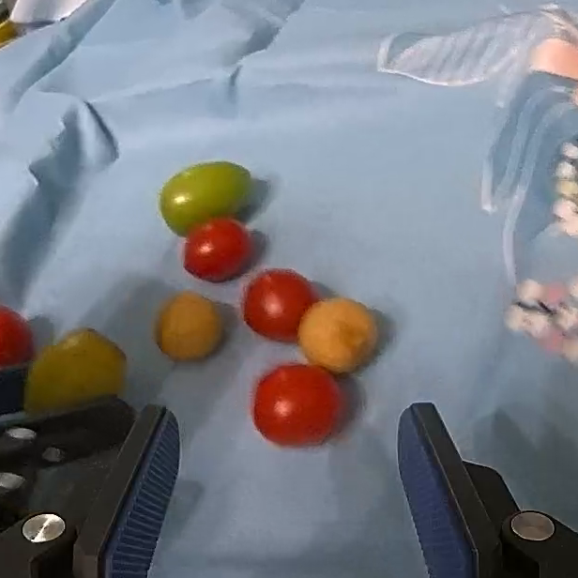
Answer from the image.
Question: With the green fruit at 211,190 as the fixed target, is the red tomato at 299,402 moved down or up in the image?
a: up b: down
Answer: a

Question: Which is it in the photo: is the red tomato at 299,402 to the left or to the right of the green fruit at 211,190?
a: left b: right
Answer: b

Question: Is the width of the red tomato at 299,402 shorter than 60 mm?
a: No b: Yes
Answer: b

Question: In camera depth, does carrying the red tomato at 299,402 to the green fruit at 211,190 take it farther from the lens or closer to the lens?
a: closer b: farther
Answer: b

